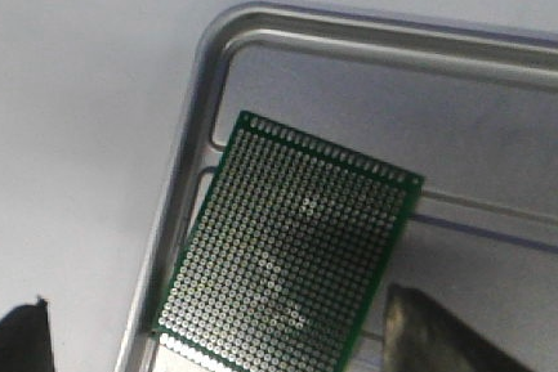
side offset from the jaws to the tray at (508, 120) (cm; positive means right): +8.5
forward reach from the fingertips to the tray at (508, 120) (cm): 8.2
